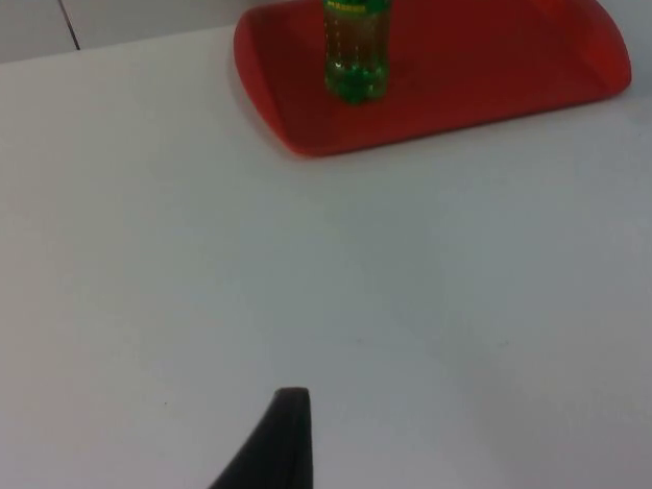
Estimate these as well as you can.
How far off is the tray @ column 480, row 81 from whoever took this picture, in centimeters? ~64.4 cm.
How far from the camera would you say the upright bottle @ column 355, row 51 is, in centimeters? ~58.8 cm.
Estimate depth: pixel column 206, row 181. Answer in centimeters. ~56.7 cm.
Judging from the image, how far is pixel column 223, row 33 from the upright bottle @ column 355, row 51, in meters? ~0.199 m.
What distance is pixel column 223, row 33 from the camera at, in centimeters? ~71.7 cm.
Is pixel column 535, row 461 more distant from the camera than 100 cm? No.
